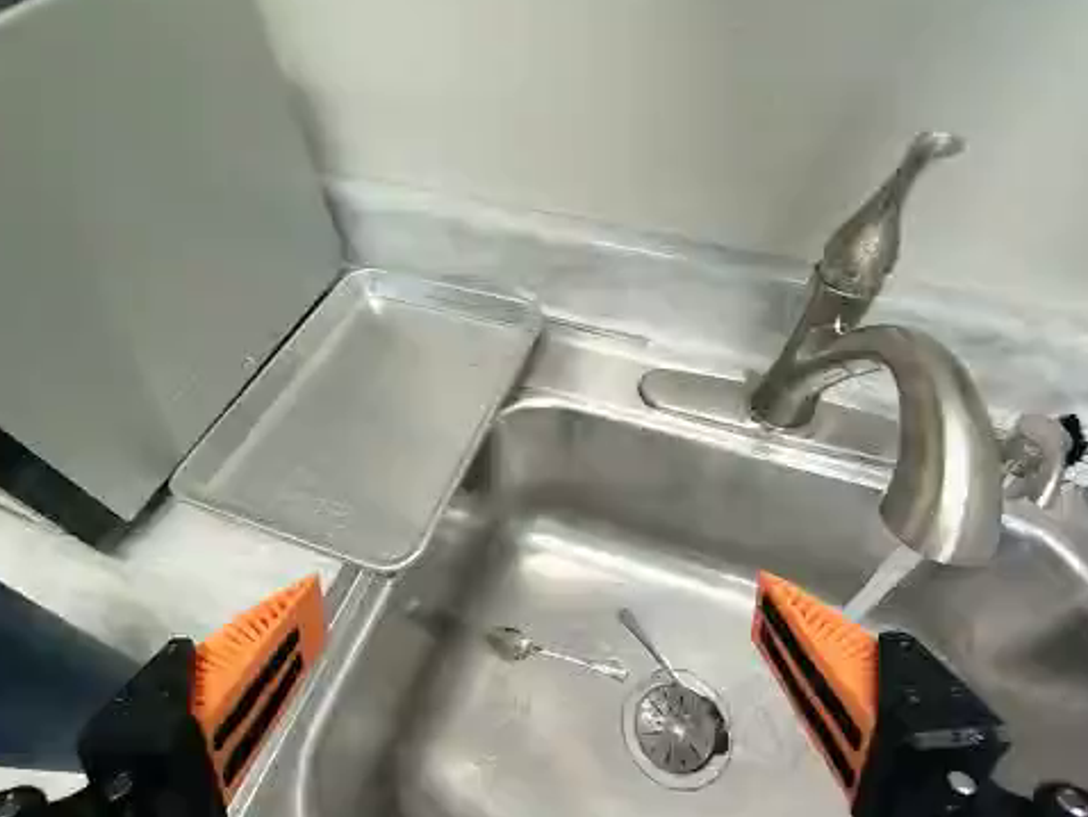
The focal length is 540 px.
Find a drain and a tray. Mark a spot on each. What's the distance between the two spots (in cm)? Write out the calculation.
Drain: pixel (674, 715), depth ≈ 57.7 cm
Tray: pixel (344, 451), depth ≈ 50.3 cm
Offset in the image plane ≈ 42.9 cm
Depth offset = 57.7 - 50.3 = 7.4 cm
Distance = sqrt(offset in the image plane^2 + depth offset^2) = sqrt(42.9^2 + 7.4^2) = 43.5 cm
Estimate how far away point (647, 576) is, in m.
0.641
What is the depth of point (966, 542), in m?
0.251
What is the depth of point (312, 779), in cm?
36.7
